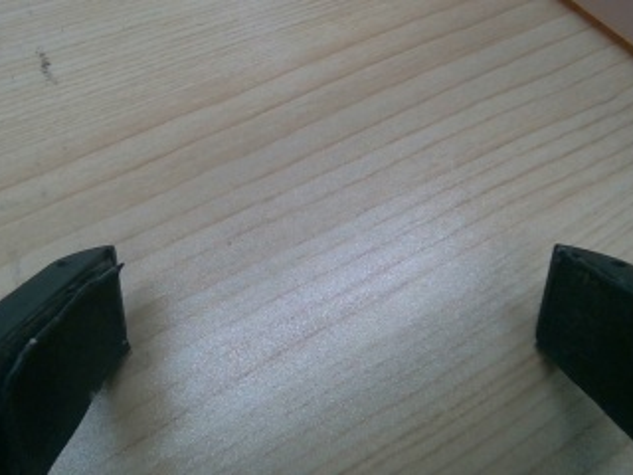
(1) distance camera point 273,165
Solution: Somewhere near 12.3 cm.
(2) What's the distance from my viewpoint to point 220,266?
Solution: Point 220,266 sits about 10.9 cm away.
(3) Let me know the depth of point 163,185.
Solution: Depth: 11.8 cm.
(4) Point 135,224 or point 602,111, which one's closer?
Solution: That's point 135,224.
